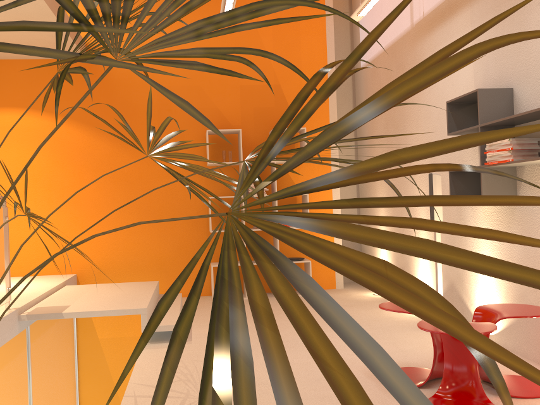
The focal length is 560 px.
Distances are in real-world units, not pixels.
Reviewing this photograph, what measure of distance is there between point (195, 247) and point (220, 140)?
4.46ft

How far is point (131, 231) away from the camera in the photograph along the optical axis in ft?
22.3

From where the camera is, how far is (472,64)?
14.6 feet

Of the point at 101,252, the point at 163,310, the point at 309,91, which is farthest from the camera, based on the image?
the point at 101,252

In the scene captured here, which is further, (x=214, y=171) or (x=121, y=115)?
(x=214, y=171)

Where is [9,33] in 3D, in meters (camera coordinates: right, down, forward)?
(-2.67, -1.73, 5.64)

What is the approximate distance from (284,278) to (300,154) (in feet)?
0.71

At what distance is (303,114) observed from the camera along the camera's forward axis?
3.14 feet

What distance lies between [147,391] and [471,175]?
111 inches

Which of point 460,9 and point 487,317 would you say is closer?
point 487,317

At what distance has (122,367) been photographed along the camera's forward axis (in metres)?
6.76

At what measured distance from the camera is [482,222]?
14.4 feet

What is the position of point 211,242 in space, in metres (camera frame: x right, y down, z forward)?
(-0.73, 0.49, 6.92)

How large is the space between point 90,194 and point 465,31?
452 cm

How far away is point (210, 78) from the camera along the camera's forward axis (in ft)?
22.7

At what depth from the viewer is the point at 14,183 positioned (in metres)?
1.37

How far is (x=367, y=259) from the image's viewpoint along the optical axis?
2.46ft

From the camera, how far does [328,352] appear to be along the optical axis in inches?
25.6

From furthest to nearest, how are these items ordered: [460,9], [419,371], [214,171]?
[460,9], [419,371], [214,171]

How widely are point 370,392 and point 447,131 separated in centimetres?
210

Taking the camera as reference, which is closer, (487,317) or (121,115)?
(121,115)

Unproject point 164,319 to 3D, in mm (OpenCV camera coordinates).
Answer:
(-905, 1007, 4792)

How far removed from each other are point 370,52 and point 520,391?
15.2ft
